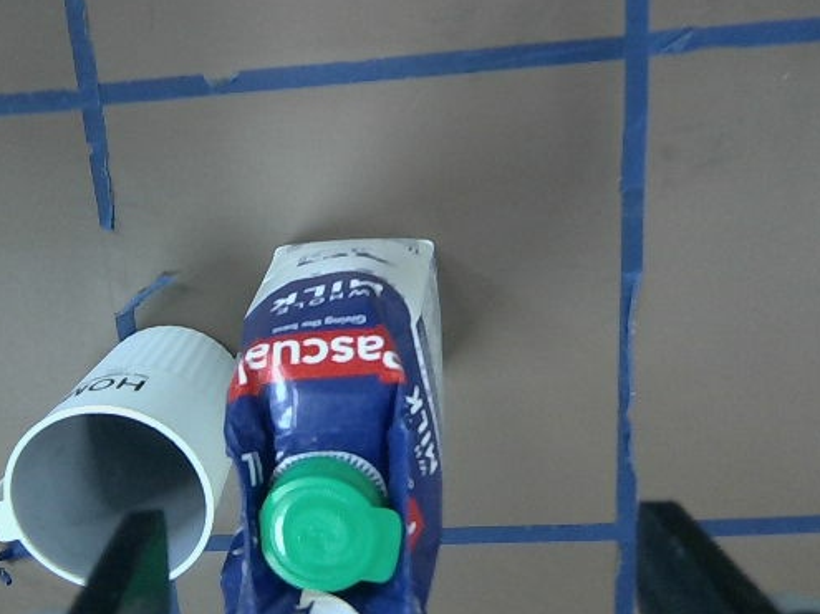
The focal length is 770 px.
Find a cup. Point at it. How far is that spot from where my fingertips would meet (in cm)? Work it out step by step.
Where the fingertips would meet: at (396, 522), depth ~ 16.0 cm
Cup: at (131, 442), depth ~ 39.0 cm
Ahead = object depth - fingertip depth = 39.0 - 16.0 = 23.0 cm
Right of the fingertips ~ -11.7 cm
Down from the fingertips ~ 4.3 cm
Distance = sqrt(ahead**2 + right**2 + down**2) = sqrt(23.0**2 + (-11.7)**2 + 4.3**2) = 26.2 cm
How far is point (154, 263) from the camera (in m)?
0.376
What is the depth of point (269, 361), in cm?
20.3
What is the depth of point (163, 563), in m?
0.143
